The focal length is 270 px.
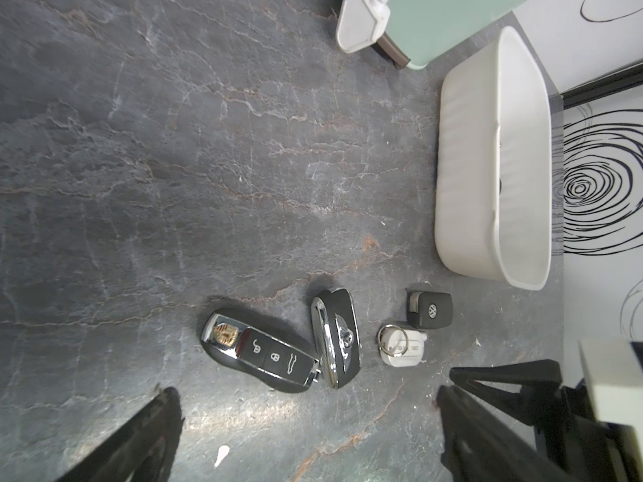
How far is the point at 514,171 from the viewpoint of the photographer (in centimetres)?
37.9

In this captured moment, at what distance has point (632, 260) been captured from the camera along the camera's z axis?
1.970 feet

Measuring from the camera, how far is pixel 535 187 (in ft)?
1.179

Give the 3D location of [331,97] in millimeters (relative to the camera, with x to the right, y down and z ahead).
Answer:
(8, -107, 218)

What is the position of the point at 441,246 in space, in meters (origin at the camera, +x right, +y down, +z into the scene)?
(0.124, 0.005, 0.289)

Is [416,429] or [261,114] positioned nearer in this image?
[261,114]

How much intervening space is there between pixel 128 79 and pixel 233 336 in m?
0.135

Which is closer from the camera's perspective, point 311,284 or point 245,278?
point 245,278

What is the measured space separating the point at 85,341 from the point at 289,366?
0.102 m

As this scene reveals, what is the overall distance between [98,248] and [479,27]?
297mm

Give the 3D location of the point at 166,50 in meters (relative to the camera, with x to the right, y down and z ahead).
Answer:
(-0.084, -0.097, 0.145)

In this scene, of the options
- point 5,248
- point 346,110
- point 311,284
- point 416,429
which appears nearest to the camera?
point 5,248

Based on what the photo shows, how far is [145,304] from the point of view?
0.439ft

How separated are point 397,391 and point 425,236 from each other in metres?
0.146

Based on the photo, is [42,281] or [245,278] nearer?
[42,281]

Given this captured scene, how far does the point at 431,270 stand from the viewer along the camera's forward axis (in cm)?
29.7

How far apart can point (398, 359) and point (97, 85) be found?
0.264 metres

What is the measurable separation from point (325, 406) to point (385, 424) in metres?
0.077

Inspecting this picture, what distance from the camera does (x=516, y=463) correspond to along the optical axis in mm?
63

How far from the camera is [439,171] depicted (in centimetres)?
30.0

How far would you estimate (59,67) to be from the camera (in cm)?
11.7

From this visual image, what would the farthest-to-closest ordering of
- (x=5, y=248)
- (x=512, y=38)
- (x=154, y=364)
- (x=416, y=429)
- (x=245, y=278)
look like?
1. (x=512, y=38)
2. (x=416, y=429)
3. (x=245, y=278)
4. (x=154, y=364)
5. (x=5, y=248)

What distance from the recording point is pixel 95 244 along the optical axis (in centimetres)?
12.2
